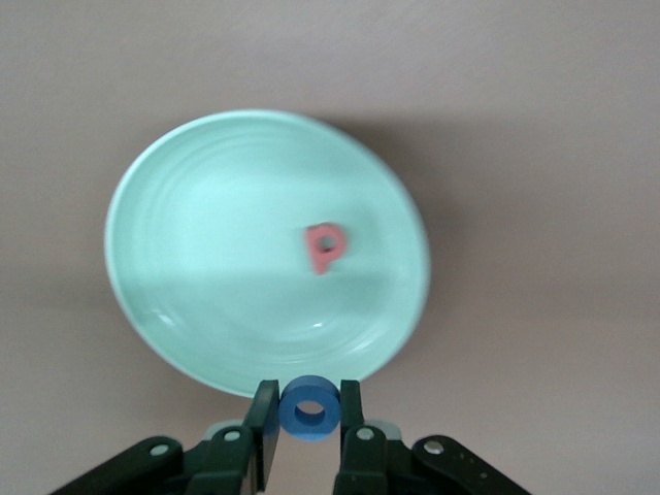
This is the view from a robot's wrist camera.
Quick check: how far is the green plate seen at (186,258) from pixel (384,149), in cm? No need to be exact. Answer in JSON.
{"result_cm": 15}

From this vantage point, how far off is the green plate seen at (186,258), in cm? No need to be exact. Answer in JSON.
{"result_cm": 27}

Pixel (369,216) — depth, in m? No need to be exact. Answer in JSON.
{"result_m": 0.25}

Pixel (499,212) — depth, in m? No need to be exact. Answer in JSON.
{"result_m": 0.25}

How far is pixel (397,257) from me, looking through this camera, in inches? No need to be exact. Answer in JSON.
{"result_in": 10}

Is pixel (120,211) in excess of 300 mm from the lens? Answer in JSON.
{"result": false}

